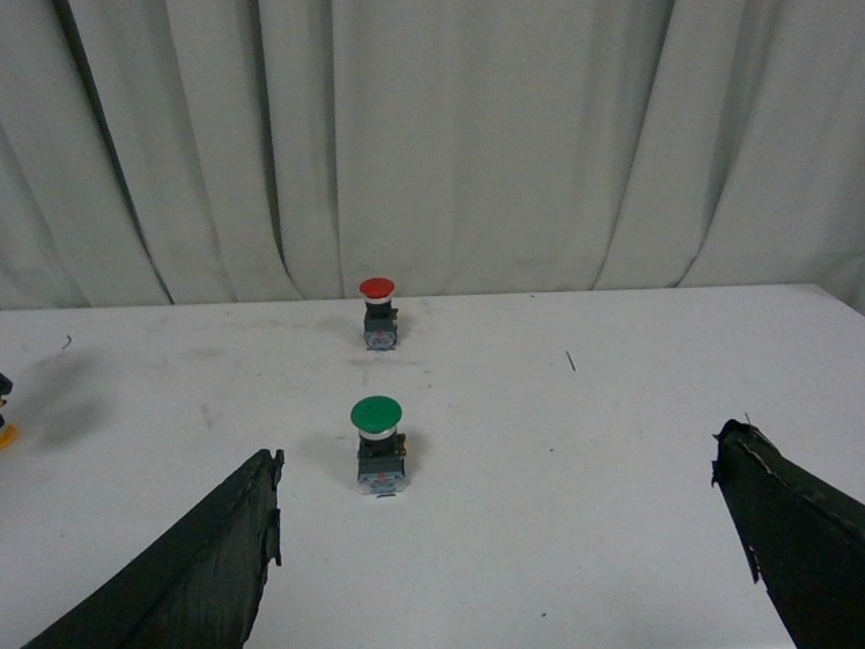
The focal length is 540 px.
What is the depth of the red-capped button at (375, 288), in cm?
60.5
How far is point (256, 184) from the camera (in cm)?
59.9
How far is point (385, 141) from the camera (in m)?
0.585
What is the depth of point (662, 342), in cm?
61.6
